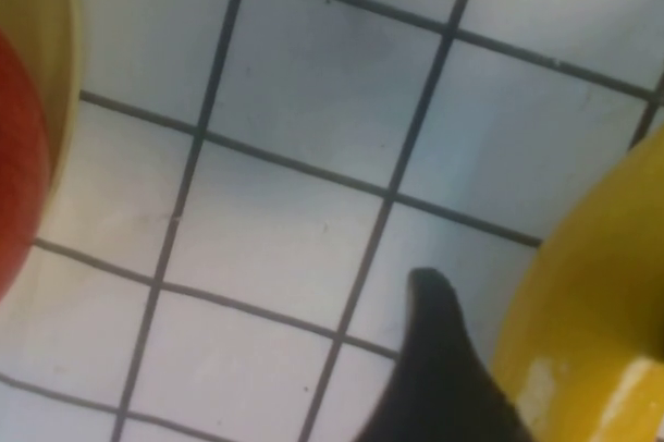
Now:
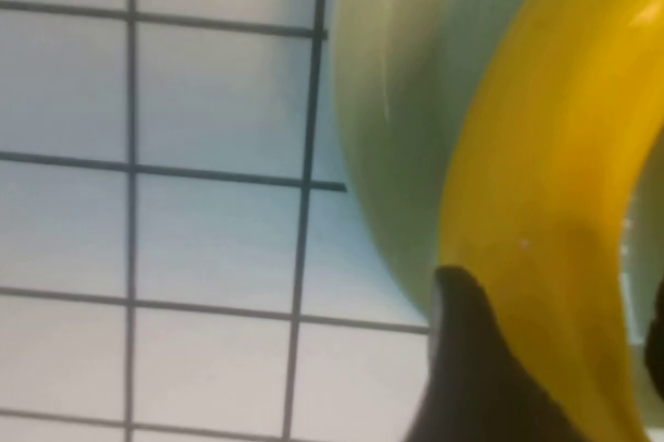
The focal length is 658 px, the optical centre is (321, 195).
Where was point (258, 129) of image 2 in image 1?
out of view
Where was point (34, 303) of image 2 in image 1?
out of view
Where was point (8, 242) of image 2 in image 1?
out of view
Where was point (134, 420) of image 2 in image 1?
out of view
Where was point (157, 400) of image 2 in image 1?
out of view
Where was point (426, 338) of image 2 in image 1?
on the gripper
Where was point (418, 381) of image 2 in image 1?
on the gripper
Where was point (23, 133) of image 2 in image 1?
out of view
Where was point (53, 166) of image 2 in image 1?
out of view
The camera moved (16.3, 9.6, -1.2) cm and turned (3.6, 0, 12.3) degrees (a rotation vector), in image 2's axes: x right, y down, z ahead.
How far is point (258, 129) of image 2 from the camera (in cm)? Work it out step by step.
Same point in image 1: out of view, so can't triangulate
Depth: about 18.0 cm
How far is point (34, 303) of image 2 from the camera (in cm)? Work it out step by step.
Same point in image 1: out of view, so can't triangulate
Depth: about 19.6 cm
